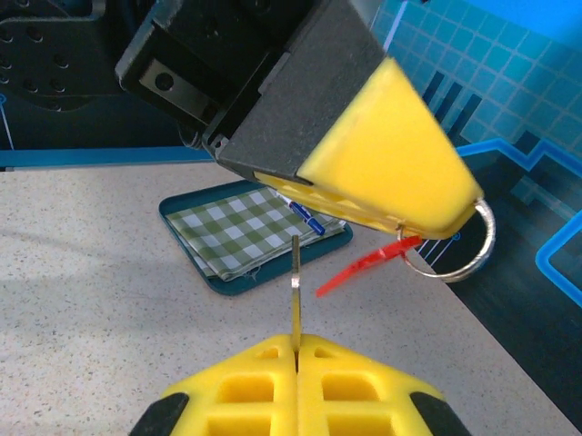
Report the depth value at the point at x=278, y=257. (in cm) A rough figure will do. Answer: 59 cm
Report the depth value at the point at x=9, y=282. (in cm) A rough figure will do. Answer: 43 cm
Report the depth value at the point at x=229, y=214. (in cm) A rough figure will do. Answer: 62 cm
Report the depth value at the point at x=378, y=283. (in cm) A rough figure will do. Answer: 62 cm
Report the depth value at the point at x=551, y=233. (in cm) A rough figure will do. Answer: 52 cm
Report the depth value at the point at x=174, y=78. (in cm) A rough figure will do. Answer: 12 cm
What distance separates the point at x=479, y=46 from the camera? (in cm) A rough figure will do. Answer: 57 cm
